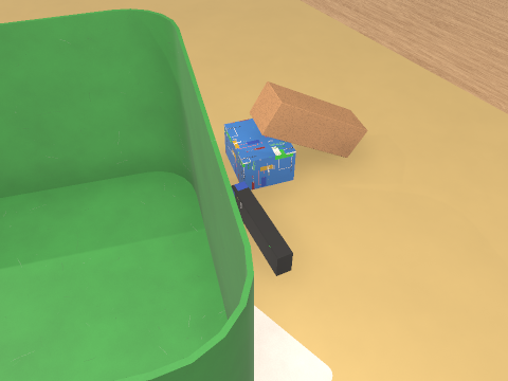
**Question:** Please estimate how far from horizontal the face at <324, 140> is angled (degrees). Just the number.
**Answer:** 90

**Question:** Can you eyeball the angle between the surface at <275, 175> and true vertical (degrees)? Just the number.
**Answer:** 0

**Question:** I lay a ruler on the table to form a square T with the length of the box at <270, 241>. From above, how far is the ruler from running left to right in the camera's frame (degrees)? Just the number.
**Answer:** 26

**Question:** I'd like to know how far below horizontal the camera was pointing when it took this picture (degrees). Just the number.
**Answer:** 45

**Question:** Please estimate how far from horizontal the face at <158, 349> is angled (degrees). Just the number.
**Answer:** 0

